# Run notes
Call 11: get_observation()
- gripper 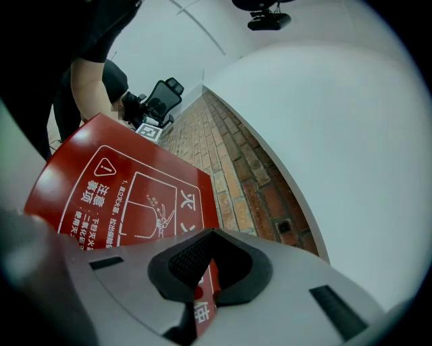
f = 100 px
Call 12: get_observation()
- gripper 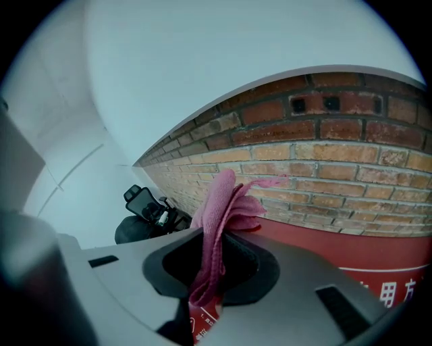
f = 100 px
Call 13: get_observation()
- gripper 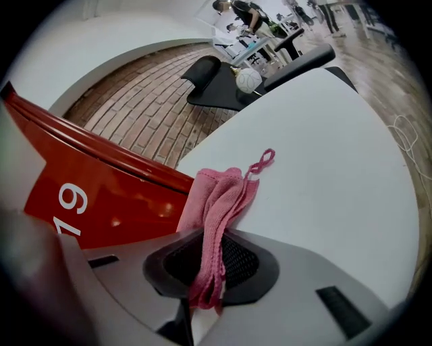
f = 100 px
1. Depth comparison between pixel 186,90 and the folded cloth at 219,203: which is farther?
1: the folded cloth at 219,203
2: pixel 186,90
2
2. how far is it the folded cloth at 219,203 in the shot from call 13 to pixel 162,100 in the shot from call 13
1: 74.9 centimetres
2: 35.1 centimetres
1
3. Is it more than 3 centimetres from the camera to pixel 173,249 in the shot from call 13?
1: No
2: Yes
2
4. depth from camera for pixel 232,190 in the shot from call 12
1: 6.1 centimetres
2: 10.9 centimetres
2
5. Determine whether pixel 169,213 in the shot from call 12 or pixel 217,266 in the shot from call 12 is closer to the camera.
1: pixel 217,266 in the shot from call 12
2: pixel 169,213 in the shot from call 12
1
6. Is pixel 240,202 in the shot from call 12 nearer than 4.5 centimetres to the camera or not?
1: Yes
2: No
2
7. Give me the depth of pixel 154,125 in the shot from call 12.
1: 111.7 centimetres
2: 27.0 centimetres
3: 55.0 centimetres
2
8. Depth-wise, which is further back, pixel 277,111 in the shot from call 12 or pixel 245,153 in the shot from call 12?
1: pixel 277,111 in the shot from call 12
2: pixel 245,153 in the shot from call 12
2
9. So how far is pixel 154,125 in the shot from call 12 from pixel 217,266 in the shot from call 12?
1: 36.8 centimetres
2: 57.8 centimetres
1
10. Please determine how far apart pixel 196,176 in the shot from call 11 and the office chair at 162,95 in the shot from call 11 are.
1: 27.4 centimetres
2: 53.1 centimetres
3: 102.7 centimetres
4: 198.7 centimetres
4
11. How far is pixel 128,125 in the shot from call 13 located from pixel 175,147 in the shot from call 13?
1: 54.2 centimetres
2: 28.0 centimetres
2
